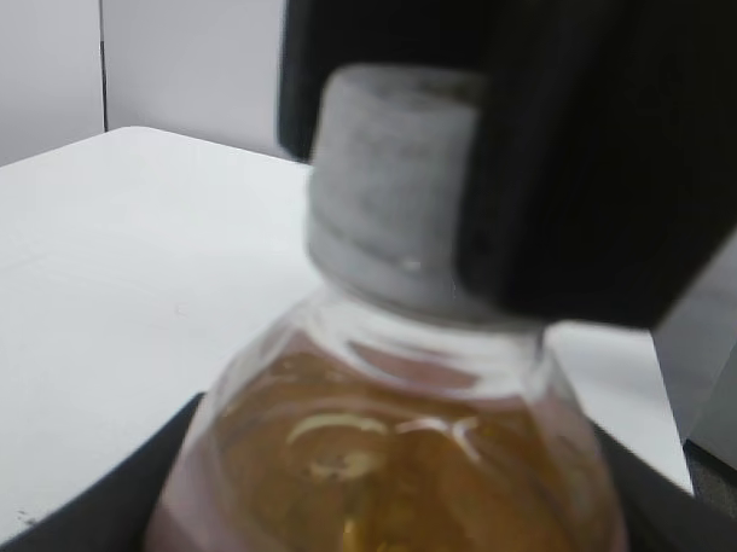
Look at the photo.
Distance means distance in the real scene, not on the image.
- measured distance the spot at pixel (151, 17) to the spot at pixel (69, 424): 49.7 centimetres
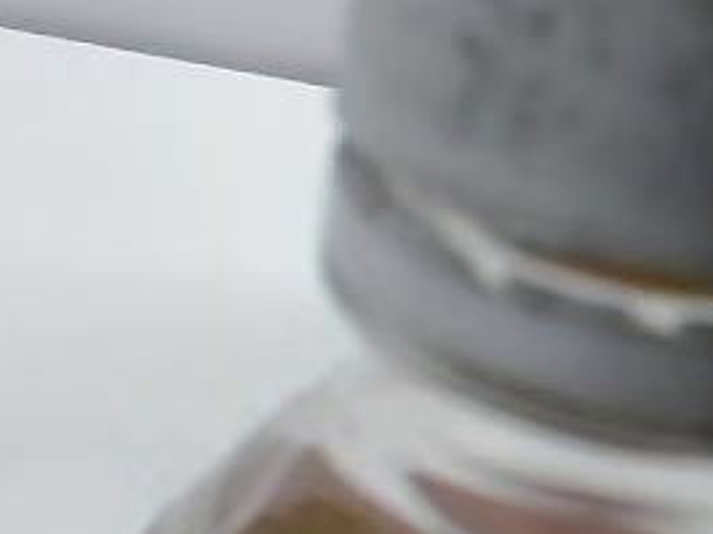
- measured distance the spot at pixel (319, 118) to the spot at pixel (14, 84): 13.9 centimetres
